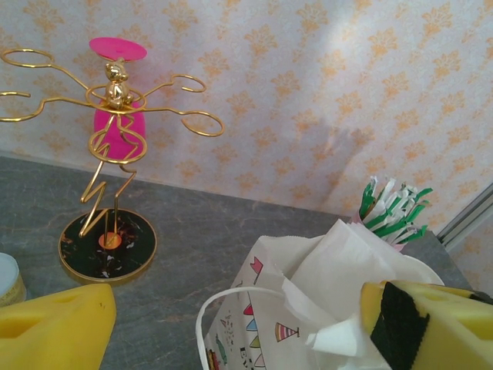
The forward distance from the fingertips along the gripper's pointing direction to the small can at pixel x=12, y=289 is 21.7 centimetres.
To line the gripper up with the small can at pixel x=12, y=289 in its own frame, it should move 30.1 centimetres to the left and 21.7 centimetres down.
